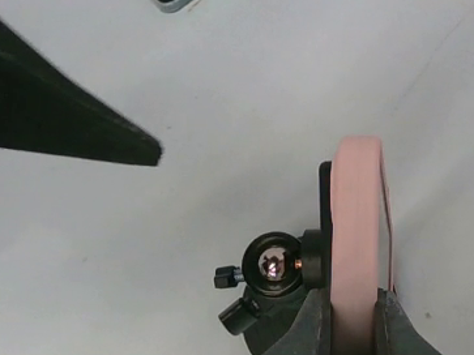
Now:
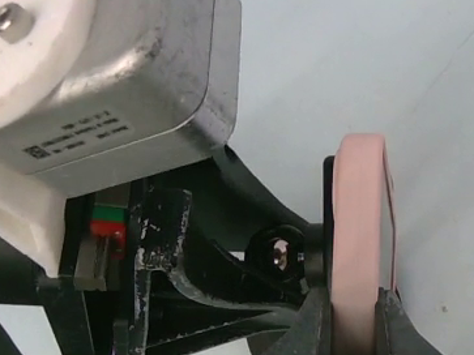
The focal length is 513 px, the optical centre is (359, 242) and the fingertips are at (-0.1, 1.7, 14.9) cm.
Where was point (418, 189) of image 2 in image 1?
[400, 191]
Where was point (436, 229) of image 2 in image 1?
[420, 230]
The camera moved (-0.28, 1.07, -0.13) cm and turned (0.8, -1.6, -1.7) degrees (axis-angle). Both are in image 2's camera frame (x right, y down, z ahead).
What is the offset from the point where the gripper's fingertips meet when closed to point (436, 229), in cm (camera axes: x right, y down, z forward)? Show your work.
In image 1: (420, 230)
Lens distortion: small, but the parallax is too slight for a reliable depth
Depth by eye ≈ 38.4 cm
Right of the camera = (x - centre x) × depth / focal length = (436 - 359) × 38.4 / 513 = 5.8 cm
Down from the camera = (y - centre y) × depth / focal length = (229 - 242) × 38.4 / 513 = -1.0 cm
From the fingertips = (right, down, depth) - fingertips = (5.8, -1.0, 38.4) - (-0.1, 1.7, 14.9) = (5.9, -2.7, 23.5) cm
Between the fingers? no
